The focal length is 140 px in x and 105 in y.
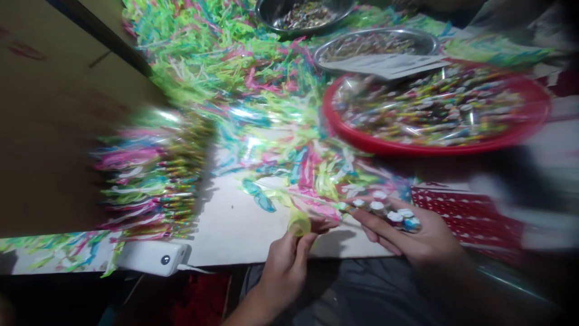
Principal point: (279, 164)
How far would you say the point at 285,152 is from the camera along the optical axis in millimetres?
347

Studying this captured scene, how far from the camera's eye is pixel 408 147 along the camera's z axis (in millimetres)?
238

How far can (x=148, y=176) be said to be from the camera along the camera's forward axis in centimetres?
35.8

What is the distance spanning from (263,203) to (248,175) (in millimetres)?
103

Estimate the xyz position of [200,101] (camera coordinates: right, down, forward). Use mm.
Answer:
(-297, -312, 536)

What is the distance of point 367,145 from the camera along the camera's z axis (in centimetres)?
26.2

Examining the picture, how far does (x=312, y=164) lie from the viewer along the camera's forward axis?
333 mm

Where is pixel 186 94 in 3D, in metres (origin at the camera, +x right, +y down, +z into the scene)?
(-0.363, -0.358, 0.556)

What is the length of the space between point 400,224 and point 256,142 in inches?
15.60

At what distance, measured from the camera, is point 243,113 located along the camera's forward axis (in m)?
0.484

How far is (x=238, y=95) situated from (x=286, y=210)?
550 millimetres

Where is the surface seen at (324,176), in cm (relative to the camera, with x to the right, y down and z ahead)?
(9.8, 3.7, 31.4)

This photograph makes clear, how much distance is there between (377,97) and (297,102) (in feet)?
0.698

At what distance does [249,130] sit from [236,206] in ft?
1.044

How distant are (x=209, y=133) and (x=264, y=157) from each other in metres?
0.264

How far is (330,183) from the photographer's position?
30.3 cm

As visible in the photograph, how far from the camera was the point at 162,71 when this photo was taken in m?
0.536

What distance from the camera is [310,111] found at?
0.419 metres

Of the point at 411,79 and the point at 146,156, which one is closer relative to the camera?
the point at 411,79
